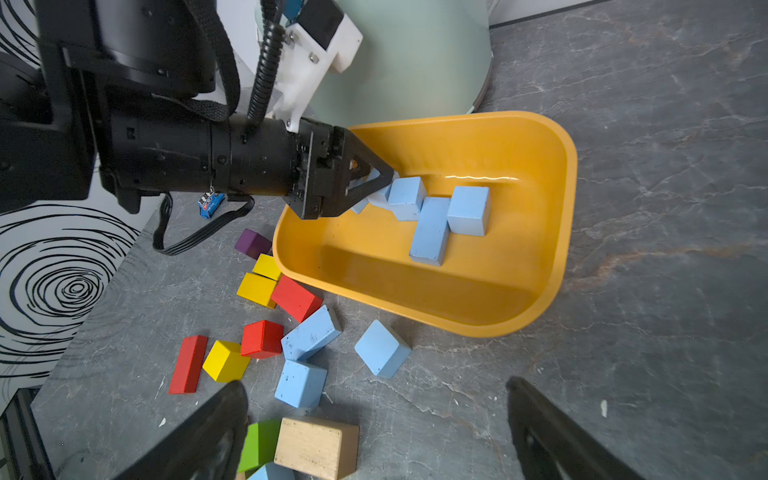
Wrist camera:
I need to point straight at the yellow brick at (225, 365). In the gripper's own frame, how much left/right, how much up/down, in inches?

Left by 6.2 inches and down by 5.8 inches

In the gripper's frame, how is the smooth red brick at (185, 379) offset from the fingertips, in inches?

Left by 8.8 inches, down by 7.4 inches and forward by 5.8 inches

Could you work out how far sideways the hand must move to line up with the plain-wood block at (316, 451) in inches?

Left by 1.8 inches

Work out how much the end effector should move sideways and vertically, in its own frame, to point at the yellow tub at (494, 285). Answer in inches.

Right by 3.8 inches and down by 1.7 inches

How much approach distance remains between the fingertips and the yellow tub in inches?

Approx. 4.7 inches

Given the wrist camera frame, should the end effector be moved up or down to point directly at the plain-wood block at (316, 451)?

Down

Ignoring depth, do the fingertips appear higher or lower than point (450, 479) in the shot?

Higher

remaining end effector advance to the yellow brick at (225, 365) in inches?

Approx. 5.2 inches

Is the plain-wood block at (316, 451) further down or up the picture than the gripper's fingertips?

Down

